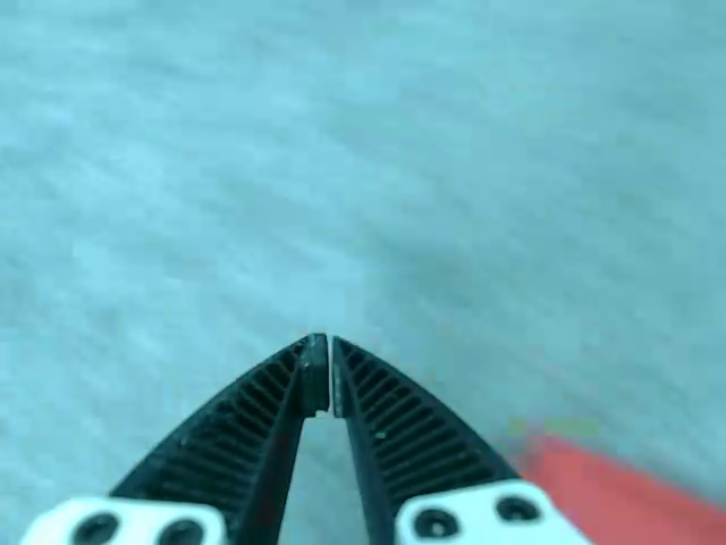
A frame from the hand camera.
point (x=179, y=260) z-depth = 14.8 cm
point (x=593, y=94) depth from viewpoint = 14.6 cm
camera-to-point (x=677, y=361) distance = 17.2 cm
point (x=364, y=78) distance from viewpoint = 14.0 cm
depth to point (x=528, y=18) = 14.0 cm
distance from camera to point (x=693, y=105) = 15.0 cm
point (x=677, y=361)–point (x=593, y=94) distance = 9.3 cm
